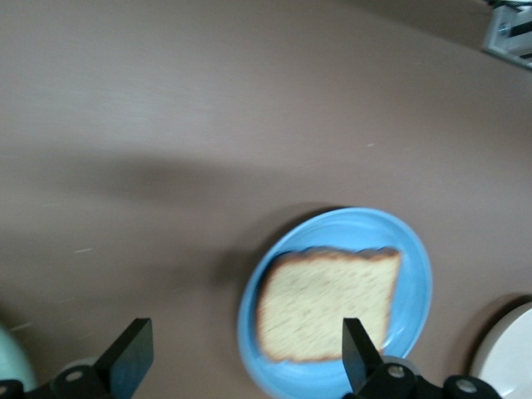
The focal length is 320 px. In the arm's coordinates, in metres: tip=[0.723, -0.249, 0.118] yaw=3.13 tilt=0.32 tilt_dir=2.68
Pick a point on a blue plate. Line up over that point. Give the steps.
Blue plate: pixel (352, 229)
Where the gripper would land: (215, 245)
Error right in the image ≈ 0.130 m
Error up in the image ≈ 0.002 m
Image right, in the arm's axes = (cos(yaw), sin(yaw)) = (cos(3.13), sin(3.13)) = (-1.000, 0.012)
Image up, in the arm's axes = (-sin(yaw), cos(yaw)) = (-0.012, -1.000)
Move = error right · image right + error up · image up = 0.130 · (-1.000, 0.012) + 0.002 · (-0.012, -1.000) = (-0.130, 0.000) m
Goal = tip + move = (0.723, -0.249) + (-0.130, 0.000) = (0.593, -0.249) m
Distance to move = √((-0.130)² + 0.000²) = 0.130 m
Lined up before the move (within 0.02 m)? 0.130 ≥ 0.02, so no
